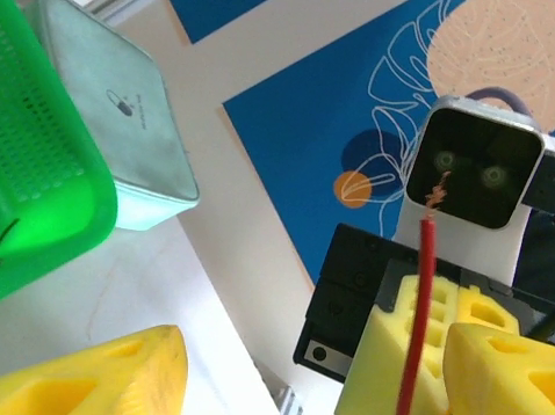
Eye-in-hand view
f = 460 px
Laterally, the green basket @ <26, 202> lies away from the gripper tips by 27 cm left.
Projected onto the approach axis, the distance from the fingertips to the green basket @ <26, 202> comes to 31 cm.
